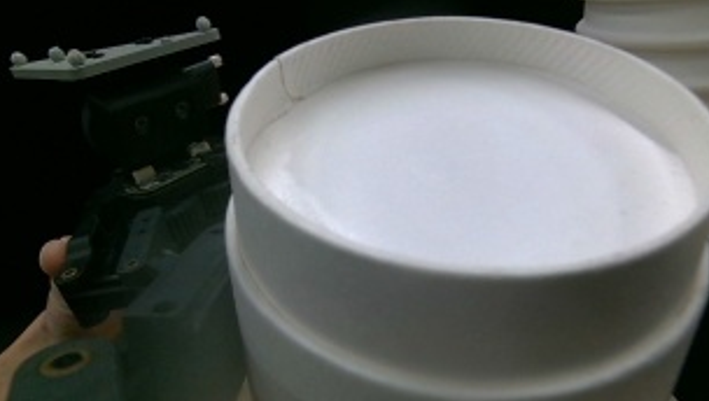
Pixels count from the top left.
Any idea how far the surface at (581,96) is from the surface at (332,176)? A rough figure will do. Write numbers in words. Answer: five centimetres
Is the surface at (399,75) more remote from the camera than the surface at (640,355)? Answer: yes
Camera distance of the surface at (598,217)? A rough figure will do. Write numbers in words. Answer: six centimetres
